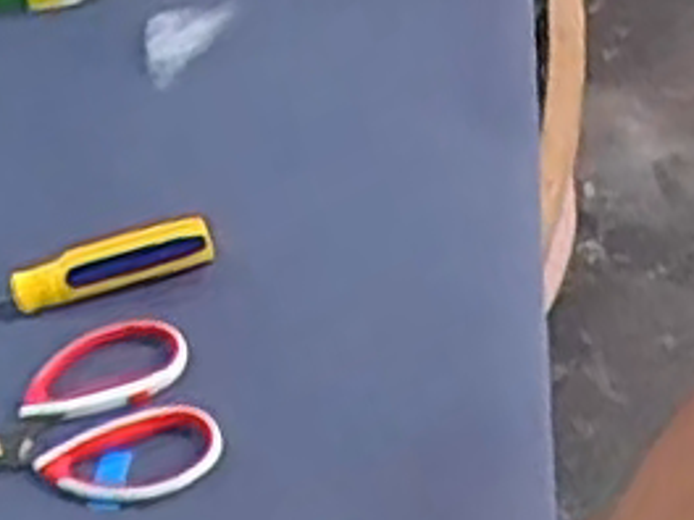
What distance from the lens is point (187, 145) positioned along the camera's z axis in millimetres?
889

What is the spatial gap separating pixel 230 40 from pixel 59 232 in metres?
0.187

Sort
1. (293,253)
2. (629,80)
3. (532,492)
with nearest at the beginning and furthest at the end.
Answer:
(532,492)
(293,253)
(629,80)

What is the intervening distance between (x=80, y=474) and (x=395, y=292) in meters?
0.207

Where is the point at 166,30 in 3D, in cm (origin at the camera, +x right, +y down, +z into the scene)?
(-11.0, -14.0, 90.5)

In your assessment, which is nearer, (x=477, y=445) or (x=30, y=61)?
(x=477, y=445)

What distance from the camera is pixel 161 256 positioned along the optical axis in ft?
2.672

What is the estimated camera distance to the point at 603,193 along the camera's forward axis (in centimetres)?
177.6

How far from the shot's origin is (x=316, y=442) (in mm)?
765

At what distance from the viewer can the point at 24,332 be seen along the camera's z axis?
0.799m

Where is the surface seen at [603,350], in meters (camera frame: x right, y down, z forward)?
(0.282, 0.100, 1.641)

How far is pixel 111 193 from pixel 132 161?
0.039 meters

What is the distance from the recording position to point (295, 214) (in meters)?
0.867

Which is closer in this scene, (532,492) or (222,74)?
(532,492)

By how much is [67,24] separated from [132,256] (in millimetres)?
195

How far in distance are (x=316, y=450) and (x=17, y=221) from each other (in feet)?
1.041

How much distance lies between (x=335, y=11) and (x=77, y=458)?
0.345 metres

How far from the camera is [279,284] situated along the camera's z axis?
82.8 centimetres

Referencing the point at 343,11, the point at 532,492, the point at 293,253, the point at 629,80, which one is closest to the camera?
the point at 532,492

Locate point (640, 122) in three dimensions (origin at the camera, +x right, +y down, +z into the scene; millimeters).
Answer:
(355, -167, 1821)

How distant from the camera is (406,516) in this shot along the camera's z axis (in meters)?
0.751

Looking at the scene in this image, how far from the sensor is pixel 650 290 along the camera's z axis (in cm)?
168.0

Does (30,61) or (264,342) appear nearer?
(264,342)
